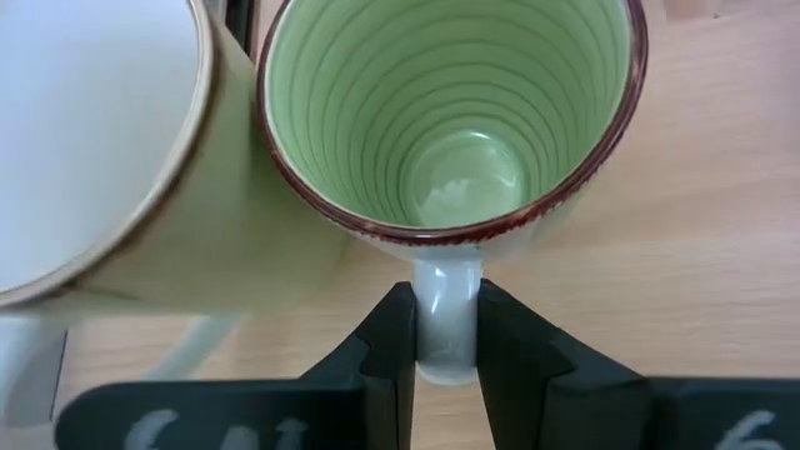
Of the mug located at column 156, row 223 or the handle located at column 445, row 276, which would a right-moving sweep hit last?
the handle

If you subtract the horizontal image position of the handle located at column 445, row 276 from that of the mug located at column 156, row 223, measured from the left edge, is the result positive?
no

